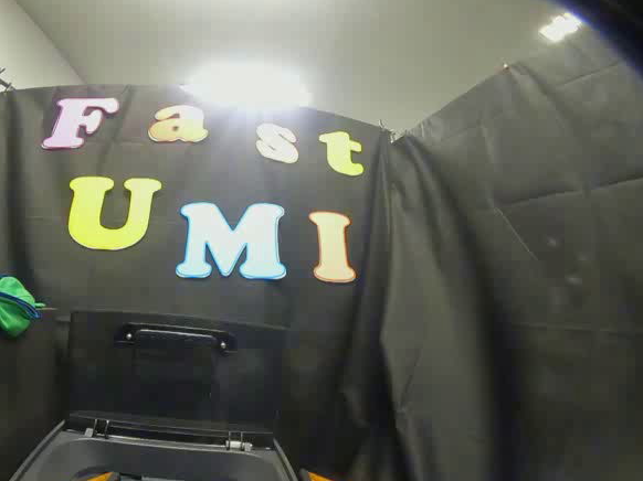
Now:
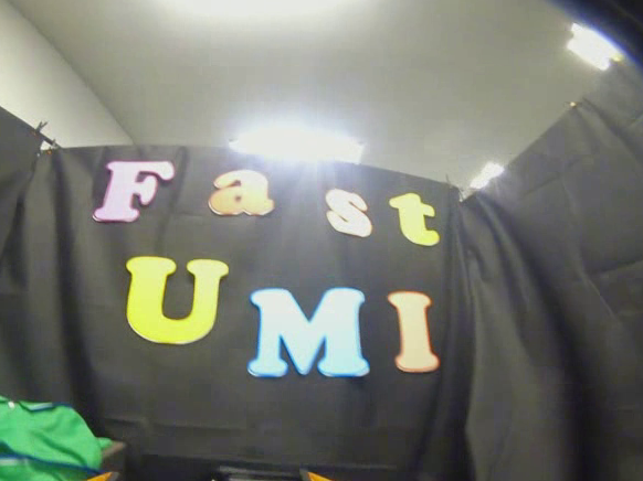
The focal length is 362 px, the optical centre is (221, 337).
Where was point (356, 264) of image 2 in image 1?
[281, 185]
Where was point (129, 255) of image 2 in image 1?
[73, 176]
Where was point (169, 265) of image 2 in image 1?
[108, 183]
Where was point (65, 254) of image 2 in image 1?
[14, 177]
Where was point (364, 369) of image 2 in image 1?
[281, 273]
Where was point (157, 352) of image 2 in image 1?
[94, 257]
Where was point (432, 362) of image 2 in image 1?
[349, 274]
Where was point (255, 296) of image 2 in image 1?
[185, 208]
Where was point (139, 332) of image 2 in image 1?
[78, 240]
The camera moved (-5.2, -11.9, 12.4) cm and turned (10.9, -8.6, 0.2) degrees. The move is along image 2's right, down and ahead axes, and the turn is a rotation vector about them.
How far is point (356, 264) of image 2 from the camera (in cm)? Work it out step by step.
In image 1: (281, 185)
Lens distortion: too large to triangulate
Depth by eye ≈ 110.0 cm
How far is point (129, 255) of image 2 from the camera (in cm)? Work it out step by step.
In image 1: (73, 176)
Lens distortion: too large to triangulate
Depth by eye ≈ 114.4 cm
